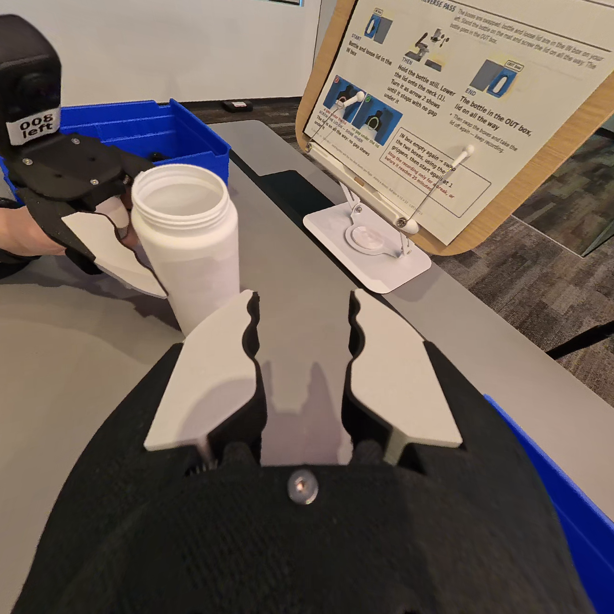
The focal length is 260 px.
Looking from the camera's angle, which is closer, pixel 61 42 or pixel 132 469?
pixel 132 469

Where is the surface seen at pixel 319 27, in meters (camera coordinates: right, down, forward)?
(0.125, -2.850, 2.625)

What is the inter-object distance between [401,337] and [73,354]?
36.4 cm

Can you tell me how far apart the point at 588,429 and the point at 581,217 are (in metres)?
3.177

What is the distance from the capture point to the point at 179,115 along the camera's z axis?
0.500 meters

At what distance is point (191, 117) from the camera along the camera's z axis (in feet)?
1.550

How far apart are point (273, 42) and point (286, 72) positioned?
0.893ft

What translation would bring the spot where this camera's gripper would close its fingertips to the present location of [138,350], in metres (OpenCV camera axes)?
(-0.201, 0.058, 0.164)

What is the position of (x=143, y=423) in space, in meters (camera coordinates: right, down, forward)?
(-0.042, 0.030, 0.066)

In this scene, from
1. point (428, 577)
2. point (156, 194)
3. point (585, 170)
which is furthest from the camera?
point (585, 170)

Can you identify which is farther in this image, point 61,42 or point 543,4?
point 61,42

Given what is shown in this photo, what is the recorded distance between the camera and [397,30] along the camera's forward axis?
28.9 centimetres

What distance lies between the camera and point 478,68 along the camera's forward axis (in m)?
0.247

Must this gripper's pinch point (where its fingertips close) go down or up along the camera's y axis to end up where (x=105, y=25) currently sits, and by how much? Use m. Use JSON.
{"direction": "up", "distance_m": 2.011}

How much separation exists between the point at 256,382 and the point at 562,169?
470.9 centimetres

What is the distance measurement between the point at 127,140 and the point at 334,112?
15.79 inches

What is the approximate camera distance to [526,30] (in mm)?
221

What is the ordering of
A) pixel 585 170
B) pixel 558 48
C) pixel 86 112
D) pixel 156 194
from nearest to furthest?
pixel 156 194 < pixel 558 48 < pixel 86 112 < pixel 585 170

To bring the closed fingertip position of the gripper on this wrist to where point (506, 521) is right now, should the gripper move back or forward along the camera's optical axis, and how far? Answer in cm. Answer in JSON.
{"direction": "back", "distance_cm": 9.7}

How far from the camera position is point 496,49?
236 millimetres

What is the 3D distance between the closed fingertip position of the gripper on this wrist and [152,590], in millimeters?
119

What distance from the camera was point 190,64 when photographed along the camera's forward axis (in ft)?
7.406

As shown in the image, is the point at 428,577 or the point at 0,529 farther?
the point at 0,529

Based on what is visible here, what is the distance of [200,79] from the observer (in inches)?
93.31

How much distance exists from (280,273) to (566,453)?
0.443 metres

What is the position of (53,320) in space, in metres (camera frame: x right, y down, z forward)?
(-0.309, 0.016, 0.314)

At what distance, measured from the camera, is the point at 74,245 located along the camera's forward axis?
19.8 centimetres
